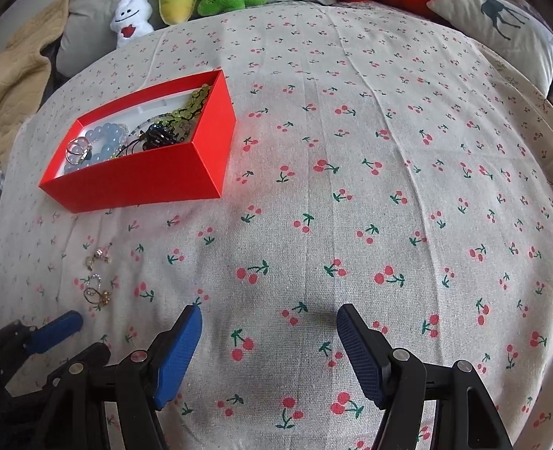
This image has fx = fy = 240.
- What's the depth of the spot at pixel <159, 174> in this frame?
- Approximately 138mm.
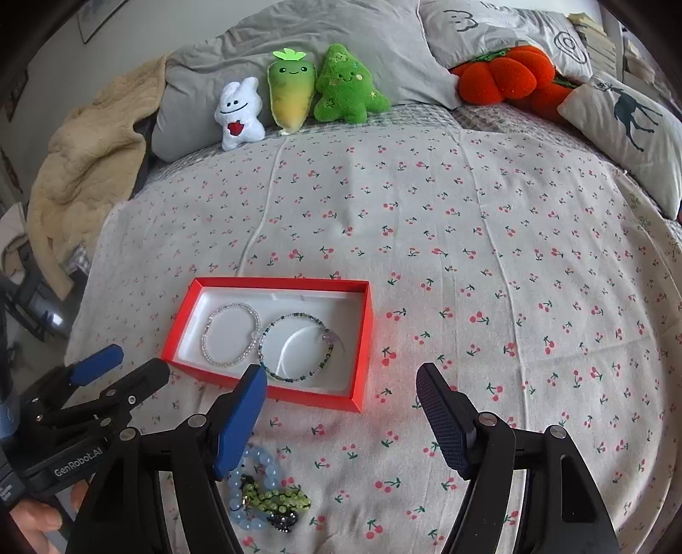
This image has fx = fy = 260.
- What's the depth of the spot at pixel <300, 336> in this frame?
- Approximately 209mm.
